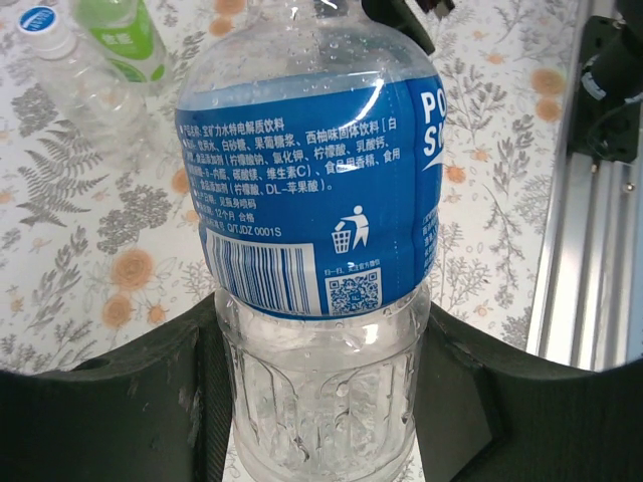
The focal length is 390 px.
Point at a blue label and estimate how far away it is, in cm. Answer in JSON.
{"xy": [315, 190], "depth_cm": 7.1}
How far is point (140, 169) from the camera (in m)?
0.422
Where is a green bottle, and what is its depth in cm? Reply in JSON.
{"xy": [119, 24], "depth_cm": 36.2}
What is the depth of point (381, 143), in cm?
7.1
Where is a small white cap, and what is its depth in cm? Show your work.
Position in the image: (43, 29)
Edge pixels: (31, 45), (61, 20)
Span in pixels = √((61 - 31)² + (45 - 20)²) = 39 px
True span ≈ 2.8 cm
Depth = focal length · true span / span in pixels = 390 · 2.8 / 39 = 28.0 cm
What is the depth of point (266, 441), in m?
0.110
